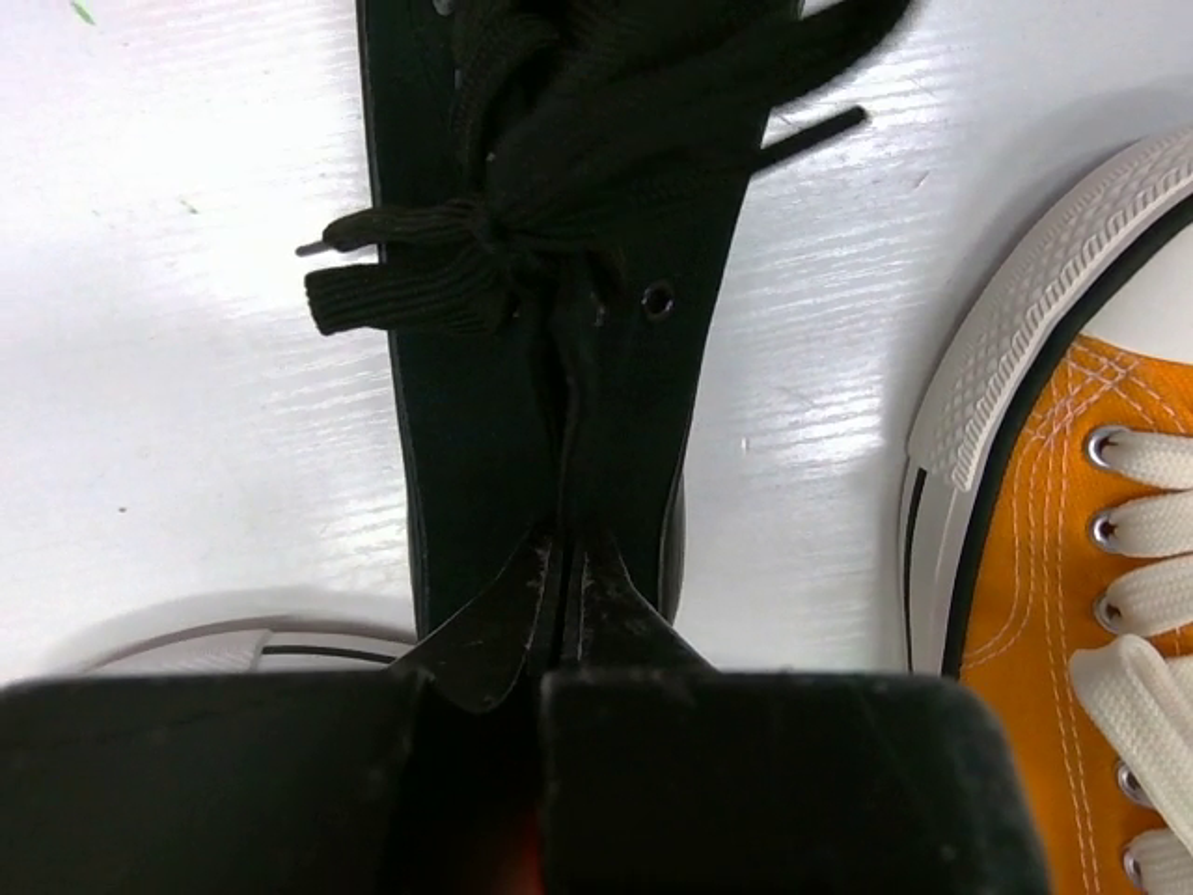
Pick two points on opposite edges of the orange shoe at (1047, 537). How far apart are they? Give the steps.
Real span ≈ 13.9 cm
Opposite edges: (1047, 215), (1047, 853)
Span in pixels = 853 - 215 = 638 px
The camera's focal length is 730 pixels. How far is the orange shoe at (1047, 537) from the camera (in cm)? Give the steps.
Depth = focal length * real span / span in pixels = 730 * 13.9 / 638 = 15.9 cm
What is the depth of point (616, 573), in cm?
11.1
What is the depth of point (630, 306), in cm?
14.9
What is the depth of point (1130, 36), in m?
0.16
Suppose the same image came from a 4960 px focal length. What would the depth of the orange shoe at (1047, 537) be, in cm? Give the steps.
Depth = focal length * real span / span in pixels = 4960 * 13.9 / 638 = 108.1 cm
